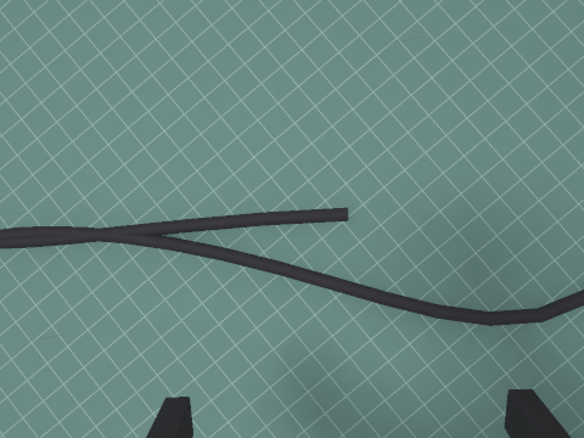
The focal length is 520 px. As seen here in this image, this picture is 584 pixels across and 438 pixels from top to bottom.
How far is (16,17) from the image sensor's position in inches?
10.49

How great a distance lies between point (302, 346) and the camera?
250mm

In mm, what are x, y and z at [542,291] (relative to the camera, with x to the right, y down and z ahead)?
(117, 34, 244)

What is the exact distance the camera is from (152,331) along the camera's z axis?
0.835 feet

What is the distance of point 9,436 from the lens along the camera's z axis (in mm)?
256

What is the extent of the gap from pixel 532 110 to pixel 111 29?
0.689 ft

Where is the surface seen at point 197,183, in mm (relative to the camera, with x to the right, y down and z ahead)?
(-46, -18, 256)

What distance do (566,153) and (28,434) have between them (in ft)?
0.957

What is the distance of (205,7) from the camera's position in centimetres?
26.0

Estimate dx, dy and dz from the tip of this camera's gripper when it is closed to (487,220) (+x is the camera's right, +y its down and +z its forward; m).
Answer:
(0.079, -0.047, 0.117)

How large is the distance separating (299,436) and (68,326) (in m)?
0.124

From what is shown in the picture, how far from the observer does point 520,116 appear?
248 mm

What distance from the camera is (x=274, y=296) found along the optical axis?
0.825ft

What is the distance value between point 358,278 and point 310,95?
91 millimetres

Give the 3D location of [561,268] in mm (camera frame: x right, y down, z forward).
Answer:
(126, 23, 244)

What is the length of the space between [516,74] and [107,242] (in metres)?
0.214

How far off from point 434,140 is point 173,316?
152mm

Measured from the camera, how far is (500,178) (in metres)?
0.247

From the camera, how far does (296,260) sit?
0.252m
